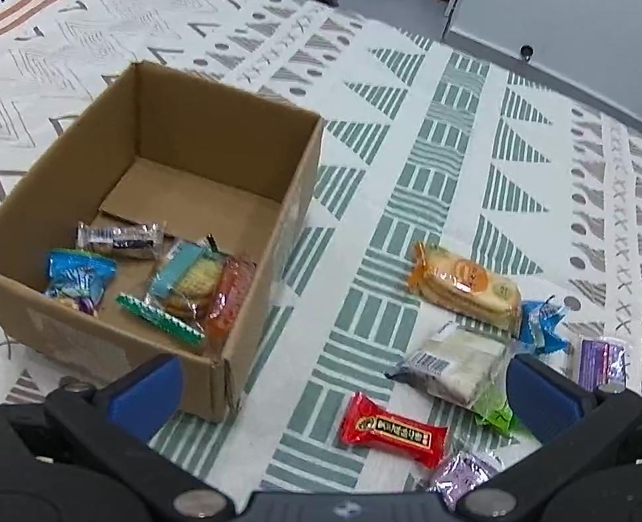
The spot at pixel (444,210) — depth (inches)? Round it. 17 inches
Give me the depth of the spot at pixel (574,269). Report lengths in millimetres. 414 millimetres
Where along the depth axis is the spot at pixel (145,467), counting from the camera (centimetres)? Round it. 7 centimetres
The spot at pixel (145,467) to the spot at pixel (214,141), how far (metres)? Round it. 0.32 metres
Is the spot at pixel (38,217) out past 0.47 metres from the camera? no
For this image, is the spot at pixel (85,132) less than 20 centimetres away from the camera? no
